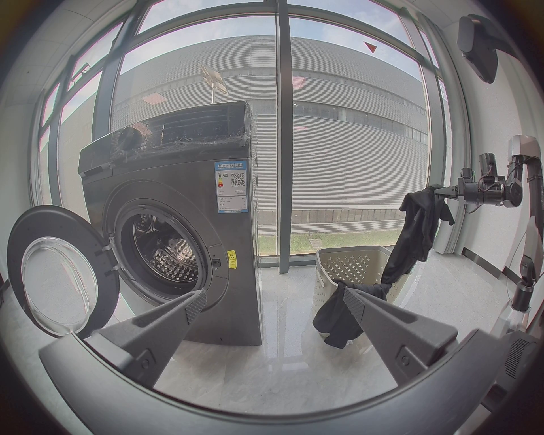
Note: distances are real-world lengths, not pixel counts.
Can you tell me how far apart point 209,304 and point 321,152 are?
1.00m

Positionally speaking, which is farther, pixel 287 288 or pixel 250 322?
pixel 287 288

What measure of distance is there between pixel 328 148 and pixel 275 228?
64.9 cm

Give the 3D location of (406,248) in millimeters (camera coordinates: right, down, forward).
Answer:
(451, 107, 381)

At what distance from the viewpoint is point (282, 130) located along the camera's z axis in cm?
72.0

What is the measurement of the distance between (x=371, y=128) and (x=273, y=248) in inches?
45.50

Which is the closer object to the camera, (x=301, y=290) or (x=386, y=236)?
(x=301, y=290)

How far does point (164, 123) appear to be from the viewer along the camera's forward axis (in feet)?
0.79

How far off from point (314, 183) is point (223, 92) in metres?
0.86

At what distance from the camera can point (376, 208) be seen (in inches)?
40.73

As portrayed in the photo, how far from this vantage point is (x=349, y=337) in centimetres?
40.2

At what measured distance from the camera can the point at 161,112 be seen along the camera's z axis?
737 mm

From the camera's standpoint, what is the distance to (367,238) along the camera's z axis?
1118 mm

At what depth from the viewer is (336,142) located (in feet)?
2.84

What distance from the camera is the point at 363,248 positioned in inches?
25.34

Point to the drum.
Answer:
[164, 257]

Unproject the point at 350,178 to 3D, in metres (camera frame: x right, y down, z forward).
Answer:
(0.548, -0.271, 0.950)

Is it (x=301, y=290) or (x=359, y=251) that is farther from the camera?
(x=301, y=290)
